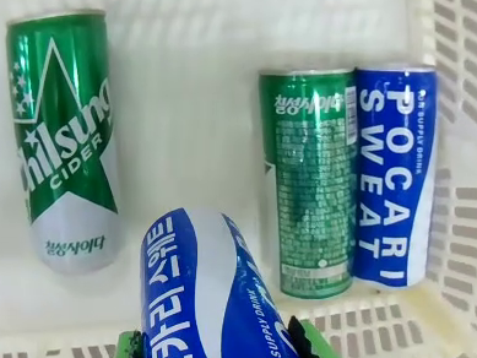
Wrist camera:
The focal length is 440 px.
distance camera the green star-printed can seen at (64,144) around 8.0 inches
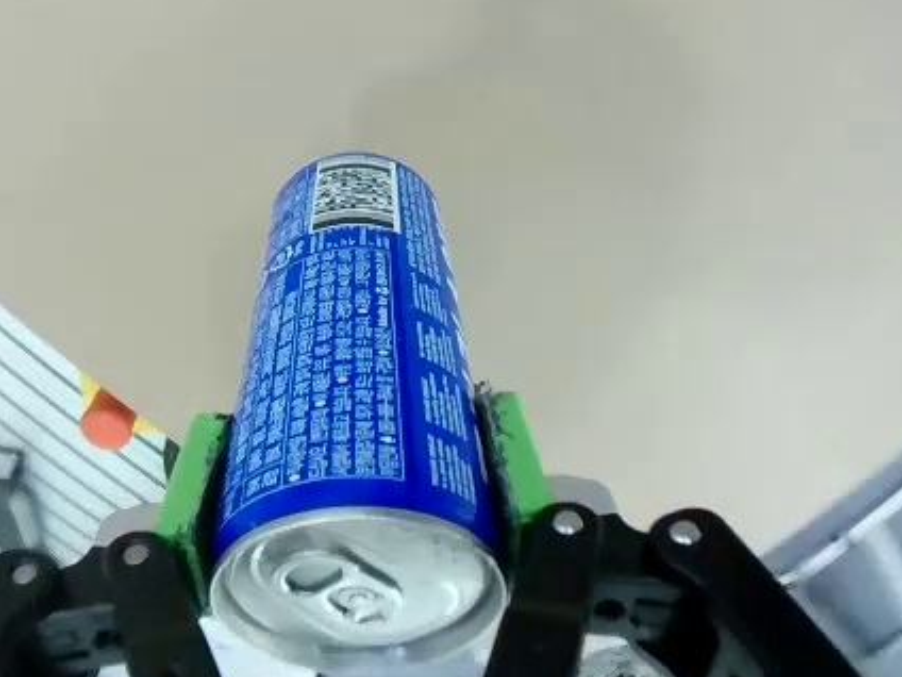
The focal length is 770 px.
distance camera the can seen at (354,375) around 5.2 inches
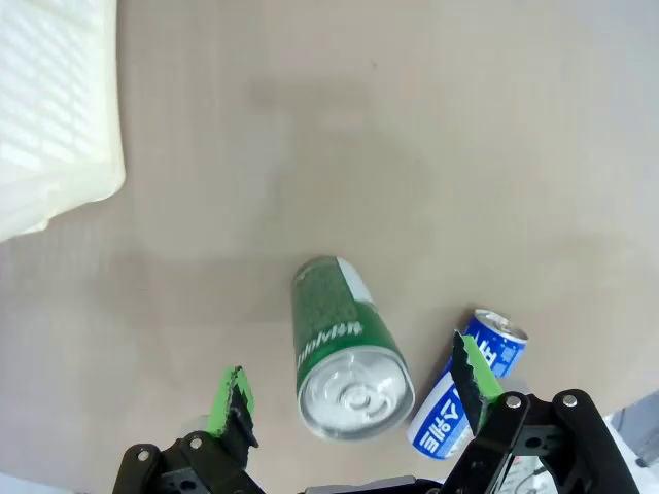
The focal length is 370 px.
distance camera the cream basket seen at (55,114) around 5.5 inches
